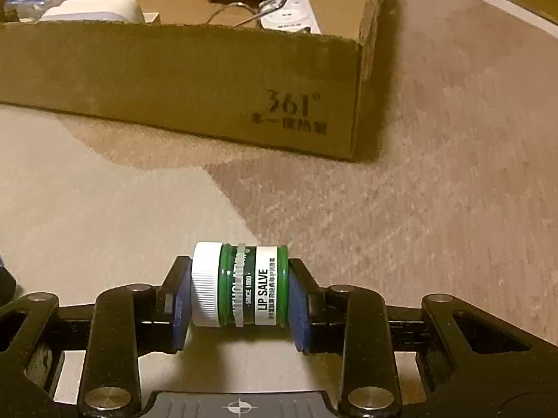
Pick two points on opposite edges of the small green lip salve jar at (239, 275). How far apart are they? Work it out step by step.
Physical size ~ 2.5 cm
Endpoints: (239, 245), (239, 326)
Apparent size = 326 - 245 = 81 px
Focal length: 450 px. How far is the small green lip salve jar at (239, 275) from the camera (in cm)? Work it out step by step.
Distance = focal length * physical size / apparent size = 450 * 2.5 / 81 = 13.9 cm
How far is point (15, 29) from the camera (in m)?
0.23
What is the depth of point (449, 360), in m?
0.07
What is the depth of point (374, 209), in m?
0.20
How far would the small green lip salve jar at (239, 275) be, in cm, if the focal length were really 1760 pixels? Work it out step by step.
Distance = focal length * physical size / apparent size = 1760 * 2.5 / 81 = 54.3 cm
